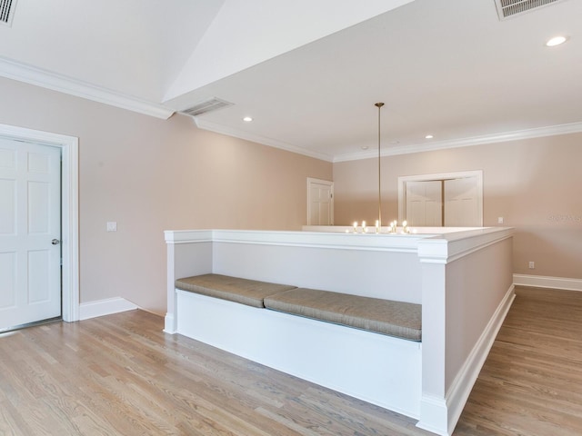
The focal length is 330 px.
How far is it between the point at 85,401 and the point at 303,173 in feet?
19.0

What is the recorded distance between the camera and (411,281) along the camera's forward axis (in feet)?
7.65

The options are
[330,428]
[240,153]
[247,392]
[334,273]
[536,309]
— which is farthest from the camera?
[240,153]

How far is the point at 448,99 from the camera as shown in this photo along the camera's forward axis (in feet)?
13.6

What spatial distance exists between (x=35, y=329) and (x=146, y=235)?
1.54m

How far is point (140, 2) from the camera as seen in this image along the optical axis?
3.21m

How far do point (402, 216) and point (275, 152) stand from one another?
3.04m

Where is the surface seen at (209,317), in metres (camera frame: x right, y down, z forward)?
(-0.77, 0.94, 3.08)

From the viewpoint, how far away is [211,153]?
530cm

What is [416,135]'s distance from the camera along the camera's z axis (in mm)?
5922

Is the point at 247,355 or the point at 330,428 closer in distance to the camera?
the point at 330,428

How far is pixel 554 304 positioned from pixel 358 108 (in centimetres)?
376

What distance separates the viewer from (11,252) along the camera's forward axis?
343 centimetres

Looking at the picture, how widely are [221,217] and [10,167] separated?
2.77 meters

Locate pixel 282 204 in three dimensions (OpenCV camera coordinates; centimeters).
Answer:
(-18, -27, 672)

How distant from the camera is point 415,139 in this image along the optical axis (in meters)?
6.19

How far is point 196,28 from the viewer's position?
362cm

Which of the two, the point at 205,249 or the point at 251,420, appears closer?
the point at 251,420

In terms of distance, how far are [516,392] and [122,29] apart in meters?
4.68

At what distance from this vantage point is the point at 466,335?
2252mm

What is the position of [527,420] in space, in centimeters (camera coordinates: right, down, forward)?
(137, 117, 189)

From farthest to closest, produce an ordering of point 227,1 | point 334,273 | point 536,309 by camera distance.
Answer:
1. point 536,309
2. point 227,1
3. point 334,273

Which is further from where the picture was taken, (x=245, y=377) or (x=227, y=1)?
(x=227, y=1)
